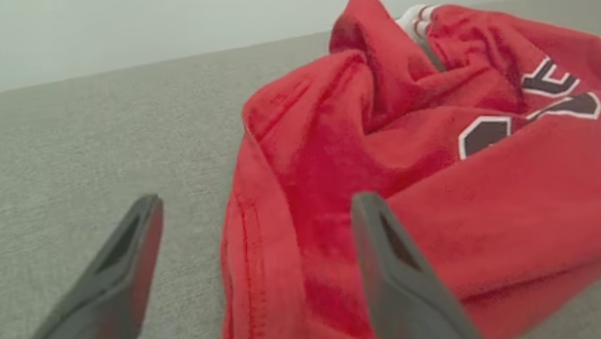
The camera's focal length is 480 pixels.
**Tell me the distance from the viewpoint to the point at 267,0.
Options: 106 cm | 21 cm | 62 cm | 36 cm**
62 cm

**What's the camera's distance to the point at 21,50?
Options: 27 cm | 50 cm**
50 cm

**Is the point at 75,84 in excess of 68 cm from the lens?
Options: No | Yes**
No

**Is it the point at 568,173 or the point at 260,237 that's farther from the camera?
Options: the point at 568,173 | the point at 260,237**
the point at 568,173

